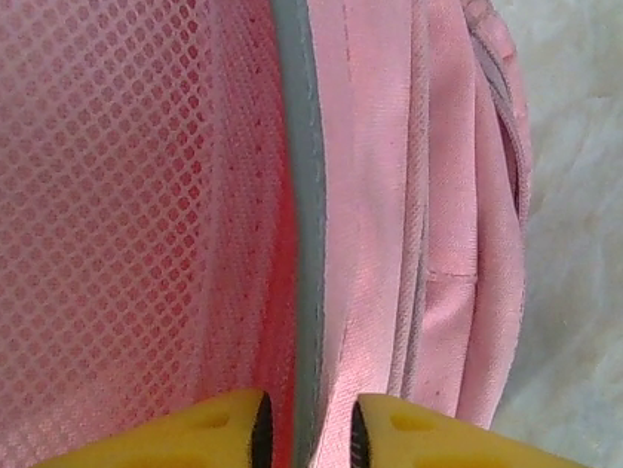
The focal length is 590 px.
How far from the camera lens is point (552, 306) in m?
0.324

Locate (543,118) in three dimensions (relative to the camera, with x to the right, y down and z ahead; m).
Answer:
(0.117, -0.059, 0.292)

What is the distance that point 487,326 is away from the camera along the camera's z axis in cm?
18.0

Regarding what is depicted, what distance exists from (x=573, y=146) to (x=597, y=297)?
0.318 ft

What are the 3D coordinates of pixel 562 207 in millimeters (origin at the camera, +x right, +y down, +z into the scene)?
(135, -15, 313)

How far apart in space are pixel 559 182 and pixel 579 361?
0.114 m

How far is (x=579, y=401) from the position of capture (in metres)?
0.356

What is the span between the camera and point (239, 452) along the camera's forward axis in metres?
0.073

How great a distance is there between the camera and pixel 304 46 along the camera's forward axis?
0.254 ft

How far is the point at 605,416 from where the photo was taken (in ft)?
1.236

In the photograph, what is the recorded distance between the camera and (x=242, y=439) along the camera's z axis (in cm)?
7.6

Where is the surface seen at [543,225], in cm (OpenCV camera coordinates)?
(12.2, -0.5, 30.7)

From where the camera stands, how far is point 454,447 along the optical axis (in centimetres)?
7.3

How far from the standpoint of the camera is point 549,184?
0.996ft
